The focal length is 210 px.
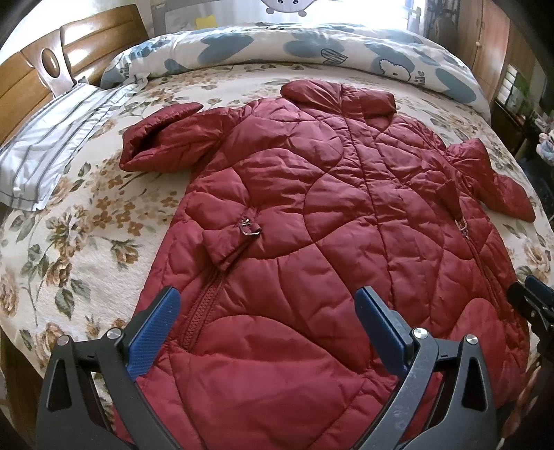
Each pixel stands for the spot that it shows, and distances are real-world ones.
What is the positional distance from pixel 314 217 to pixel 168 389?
21.3cm

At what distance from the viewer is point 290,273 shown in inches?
7.22

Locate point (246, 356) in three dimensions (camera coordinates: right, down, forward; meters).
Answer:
(-0.016, 0.101, 0.145)

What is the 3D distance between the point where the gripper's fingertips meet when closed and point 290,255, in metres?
0.069

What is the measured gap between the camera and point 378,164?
272 mm

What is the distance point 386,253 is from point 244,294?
0.146m

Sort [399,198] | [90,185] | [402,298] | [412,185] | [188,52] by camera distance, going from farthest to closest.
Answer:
[188,52] → [90,185] → [412,185] → [399,198] → [402,298]

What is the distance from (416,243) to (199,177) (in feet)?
0.912

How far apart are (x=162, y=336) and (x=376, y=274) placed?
0.583 ft

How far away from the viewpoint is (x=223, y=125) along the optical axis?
0.928 feet

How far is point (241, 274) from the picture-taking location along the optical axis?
0.619 feet

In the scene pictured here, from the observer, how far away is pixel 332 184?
242mm

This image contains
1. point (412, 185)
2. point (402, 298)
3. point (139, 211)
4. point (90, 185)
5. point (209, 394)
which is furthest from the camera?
point (90, 185)

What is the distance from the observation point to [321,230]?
210mm

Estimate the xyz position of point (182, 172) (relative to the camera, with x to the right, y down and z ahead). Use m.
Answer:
(-0.137, -0.089, 0.326)

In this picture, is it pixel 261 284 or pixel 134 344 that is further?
pixel 261 284

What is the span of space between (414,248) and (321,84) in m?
0.382

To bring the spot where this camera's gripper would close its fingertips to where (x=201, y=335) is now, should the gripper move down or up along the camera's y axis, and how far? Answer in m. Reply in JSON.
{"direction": "down", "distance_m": 0.056}

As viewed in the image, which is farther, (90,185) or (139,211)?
(90,185)

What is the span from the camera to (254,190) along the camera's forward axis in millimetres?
246

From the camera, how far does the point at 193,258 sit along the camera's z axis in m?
0.194

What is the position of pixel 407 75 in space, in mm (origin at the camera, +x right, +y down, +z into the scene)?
(575, -617, 558)

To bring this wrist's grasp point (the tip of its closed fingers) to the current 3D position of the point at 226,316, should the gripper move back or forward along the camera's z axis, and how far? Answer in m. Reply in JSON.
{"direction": "forward", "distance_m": 0.040}

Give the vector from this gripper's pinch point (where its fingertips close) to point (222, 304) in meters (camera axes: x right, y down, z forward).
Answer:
(-0.038, 0.033, 0.045)

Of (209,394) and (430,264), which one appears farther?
(430,264)

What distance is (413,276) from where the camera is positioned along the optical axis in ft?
0.558

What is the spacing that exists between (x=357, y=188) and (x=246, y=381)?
238 mm
